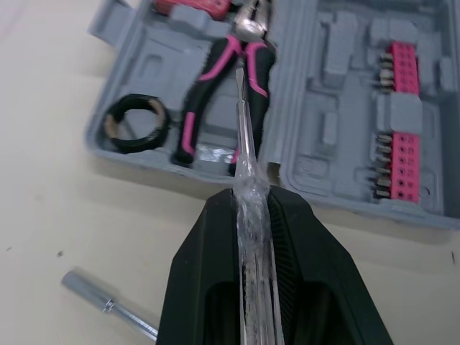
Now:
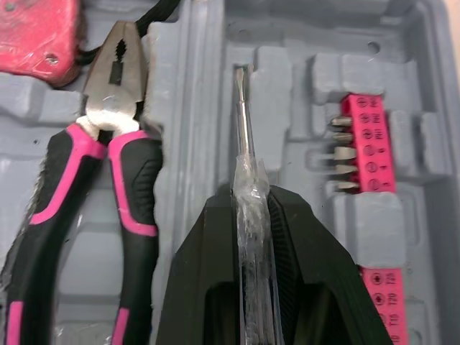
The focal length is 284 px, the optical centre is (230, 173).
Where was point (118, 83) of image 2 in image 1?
[253, 19]
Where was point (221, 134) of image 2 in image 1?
[310, 53]
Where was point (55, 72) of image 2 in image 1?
[219, 11]
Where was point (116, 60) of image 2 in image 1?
[252, 7]
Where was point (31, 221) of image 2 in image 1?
[199, 78]
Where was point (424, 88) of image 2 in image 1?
[445, 47]
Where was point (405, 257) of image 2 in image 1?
[421, 129]
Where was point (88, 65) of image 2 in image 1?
[234, 12]
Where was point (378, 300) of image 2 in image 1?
[401, 151]
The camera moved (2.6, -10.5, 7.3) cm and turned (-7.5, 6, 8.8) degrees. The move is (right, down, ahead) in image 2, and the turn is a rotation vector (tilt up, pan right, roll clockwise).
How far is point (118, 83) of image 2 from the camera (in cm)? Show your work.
Same point in image 1: (253, 19)
Lens distortion: small
Corrected for the turn = (253, 19) rotated by (7.5, -6, -8.8) degrees = (195, -33)
Shift in y = -33 − 83 = -116 px
Pixels from centre = -33 − 173 = -206 px
Depth = (focal length × move down − pixels from centre × move ahead) / shift = (284 × (-10.5) − (-206) × 7.3) / (-116) = (-2982 − (-1503.8)) / (-116) = -1478.2 / (-116) = 12.7 cm
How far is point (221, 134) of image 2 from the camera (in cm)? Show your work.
Same point in image 1: (310, 53)
Lens distortion: small
Corrected for the turn = (310, 53) rotated by (7.5, -6, -8.8) degrees = (260, 0)
Shift in y = 0 − 134 = -134 px
Pixels from centre = 0 − 173 = -173 px
Depth = (focal length × move down − pixels from centre × move ahead) / shift = (284 × (-10.5) − (-173) × 7.3) / (-134) = (-2982 − (-1262.9)) / (-134) = -1719.1 / (-134) = 12.8 cm
